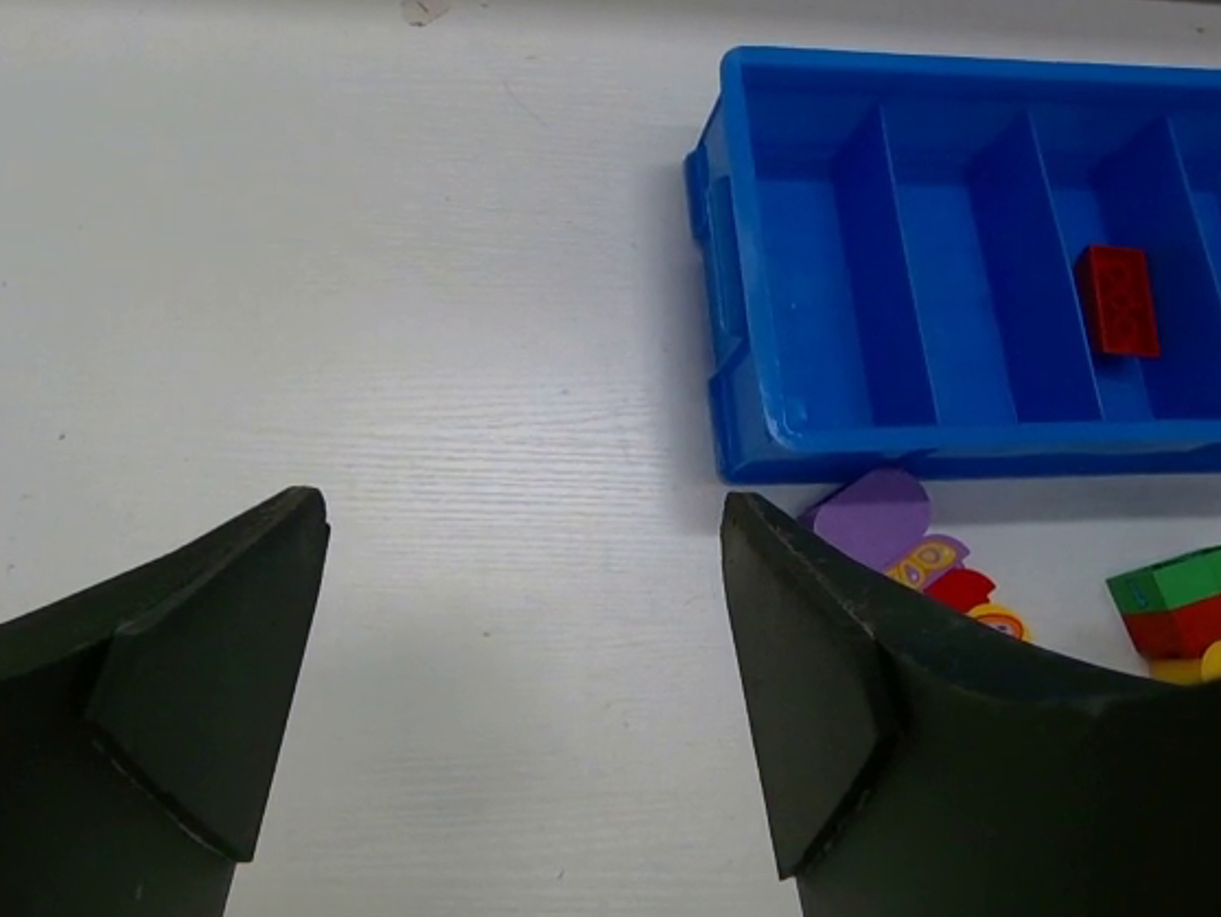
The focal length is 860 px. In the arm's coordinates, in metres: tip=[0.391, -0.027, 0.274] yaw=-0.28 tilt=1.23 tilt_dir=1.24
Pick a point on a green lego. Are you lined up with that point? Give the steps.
Green lego: at (1191, 578)
Spot straight below the gripper: (459, 640)
Offset right in the picture ≈ 0.351 m
Offset up in the picture ≈ 0.031 m
Picture right, in the arm's axes = (cos(yaw), sin(yaw)) = (cos(-0.28), sin(-0.28)) = (0.961, -0.276)
Picture up, in the arm's axes = (-sin(yaw), cos(yaw)) = (0.276, 0.961)
Move = offset right × picture right + offset up × picture up = 0.351 × (0.961, -0.276) + 0.031 × (0.276, 0.961) = (0.346, -0.067) m
Goal = tip + move = (0.391, -0.027) + (0.346, -0.067) = (0.737, -0.094) m
Distance to move = √(0.346² + (-0.067)²) = 0.352 m
Lined up (within 0.02 m)? 0.352 ≥ 0.02, so no
